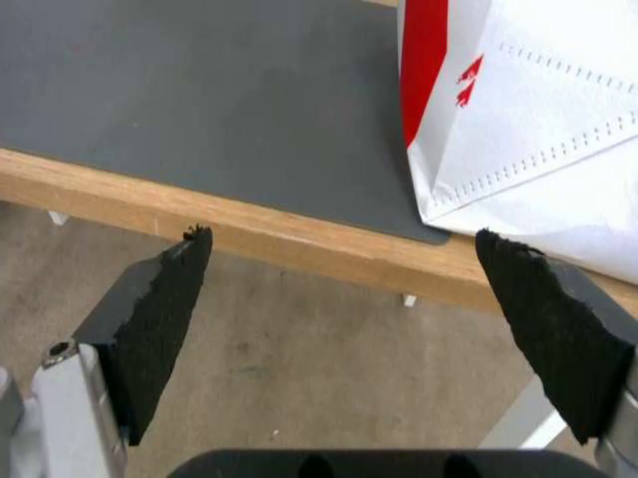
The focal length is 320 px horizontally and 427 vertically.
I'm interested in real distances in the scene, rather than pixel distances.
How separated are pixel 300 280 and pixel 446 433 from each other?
2.015ft

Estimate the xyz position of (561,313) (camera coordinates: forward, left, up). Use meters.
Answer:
(0.089, -0.067, -0.015)

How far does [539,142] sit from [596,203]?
55 mm

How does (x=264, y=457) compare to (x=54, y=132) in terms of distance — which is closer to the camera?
(x=264, y=457)

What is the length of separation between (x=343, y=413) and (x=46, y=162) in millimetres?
908

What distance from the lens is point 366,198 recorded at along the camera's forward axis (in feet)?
0.847

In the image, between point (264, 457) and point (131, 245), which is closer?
point (264, 457)

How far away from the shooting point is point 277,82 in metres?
0.339

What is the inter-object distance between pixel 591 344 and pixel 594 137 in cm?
15.6

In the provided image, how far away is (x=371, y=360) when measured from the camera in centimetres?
109.3

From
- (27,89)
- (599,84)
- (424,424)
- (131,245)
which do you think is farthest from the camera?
(131,245)

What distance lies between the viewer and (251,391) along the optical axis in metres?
0.969

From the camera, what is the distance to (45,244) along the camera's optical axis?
1138mm

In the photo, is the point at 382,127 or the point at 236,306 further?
the point at 236,306

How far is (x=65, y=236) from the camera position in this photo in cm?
117.1

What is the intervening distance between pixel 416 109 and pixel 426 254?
80 mm

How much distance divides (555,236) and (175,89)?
0.330 metres

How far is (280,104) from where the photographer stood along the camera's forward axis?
31.5cm

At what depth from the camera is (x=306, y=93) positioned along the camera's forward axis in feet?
1.096

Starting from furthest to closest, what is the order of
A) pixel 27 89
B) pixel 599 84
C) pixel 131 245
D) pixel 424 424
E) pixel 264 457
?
pixel 131 245, pixel 424 424, pixel 27 89, pixel 599 84, pixel 264 457

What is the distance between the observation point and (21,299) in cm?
101.1

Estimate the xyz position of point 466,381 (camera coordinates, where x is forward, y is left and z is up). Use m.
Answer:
(1.107, -0.506, -0.363)

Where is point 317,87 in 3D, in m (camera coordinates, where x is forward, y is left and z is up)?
(0.344, 0.002, 0.122)
